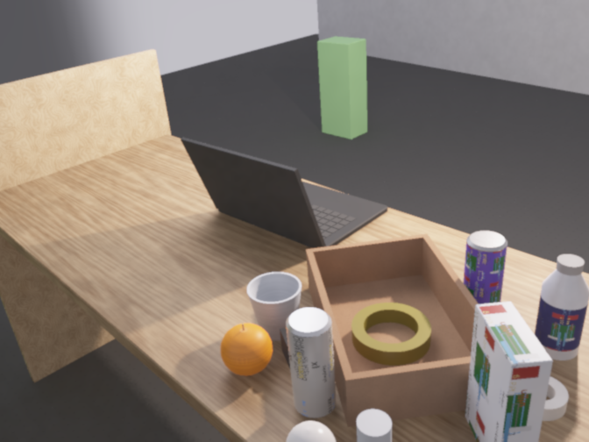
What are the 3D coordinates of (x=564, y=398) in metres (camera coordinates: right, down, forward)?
(0.316, 0.208, 0.673)

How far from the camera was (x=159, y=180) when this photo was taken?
4.634 feet

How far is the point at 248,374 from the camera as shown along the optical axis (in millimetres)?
749

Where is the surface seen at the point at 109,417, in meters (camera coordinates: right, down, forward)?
(-0.505, 0.539, 1.516)

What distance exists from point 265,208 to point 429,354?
43.2 centimetres

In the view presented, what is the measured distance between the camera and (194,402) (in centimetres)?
74.7

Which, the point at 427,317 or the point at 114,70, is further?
the point at 114,70

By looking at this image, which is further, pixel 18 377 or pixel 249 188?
pixel 18 377

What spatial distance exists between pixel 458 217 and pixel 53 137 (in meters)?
1.622

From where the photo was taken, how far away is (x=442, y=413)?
2.258 feet

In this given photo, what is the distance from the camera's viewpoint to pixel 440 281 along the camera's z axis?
0.861 metres

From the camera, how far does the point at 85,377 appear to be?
1.665 m

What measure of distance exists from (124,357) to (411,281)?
1.129m

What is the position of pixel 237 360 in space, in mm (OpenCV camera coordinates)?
(-75, 183, 733)

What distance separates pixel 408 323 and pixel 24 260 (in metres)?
1.155

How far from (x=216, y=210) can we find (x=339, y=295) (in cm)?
42.9

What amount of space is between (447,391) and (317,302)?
0.762 ft

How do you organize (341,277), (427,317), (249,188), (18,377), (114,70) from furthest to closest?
(18,377), (114,70), (249,188), (341,277), (427,317)

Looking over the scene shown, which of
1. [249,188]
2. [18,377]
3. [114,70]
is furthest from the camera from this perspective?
[18,377]

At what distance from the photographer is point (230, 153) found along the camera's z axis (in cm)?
101.0

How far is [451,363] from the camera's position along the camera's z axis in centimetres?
65.7

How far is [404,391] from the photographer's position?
2.177 ft
